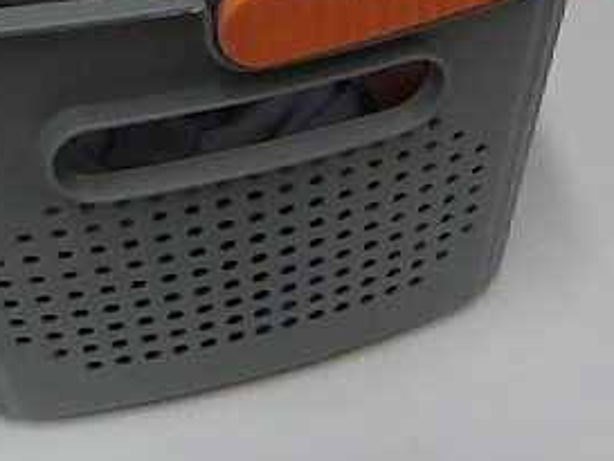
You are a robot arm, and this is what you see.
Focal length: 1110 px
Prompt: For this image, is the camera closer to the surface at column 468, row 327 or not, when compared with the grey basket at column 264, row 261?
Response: No

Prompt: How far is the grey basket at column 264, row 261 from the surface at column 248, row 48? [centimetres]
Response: 10.2 cm

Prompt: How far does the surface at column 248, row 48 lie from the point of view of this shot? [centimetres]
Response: 29.2 cm

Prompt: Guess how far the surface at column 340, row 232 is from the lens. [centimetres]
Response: 37.8 cm

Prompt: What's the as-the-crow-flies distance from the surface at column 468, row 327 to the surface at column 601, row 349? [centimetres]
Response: 5.3 cm

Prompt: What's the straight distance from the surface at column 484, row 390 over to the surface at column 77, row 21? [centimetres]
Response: 23.0 cm

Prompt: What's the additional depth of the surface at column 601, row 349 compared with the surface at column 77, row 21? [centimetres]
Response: 16.8 cm

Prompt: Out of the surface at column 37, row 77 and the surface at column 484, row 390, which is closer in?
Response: The surface at column 37, row 77

